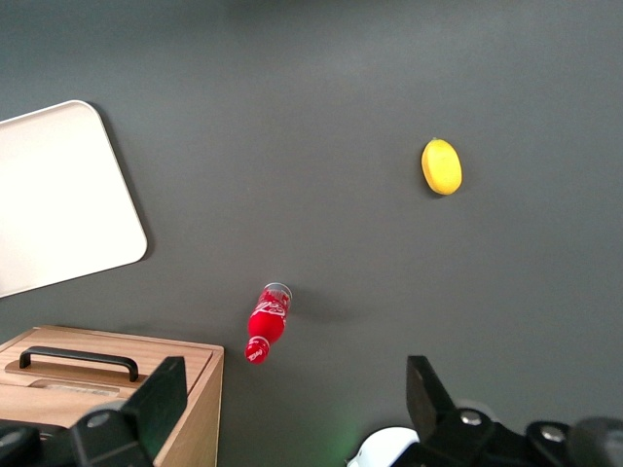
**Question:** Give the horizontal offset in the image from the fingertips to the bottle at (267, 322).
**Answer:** Best guess: 2.3 in left.

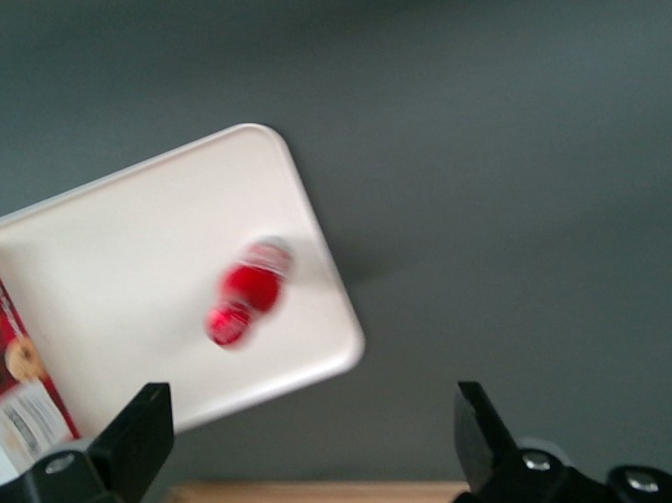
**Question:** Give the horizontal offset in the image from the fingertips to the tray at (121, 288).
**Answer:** Best guess: 8.5 in left.

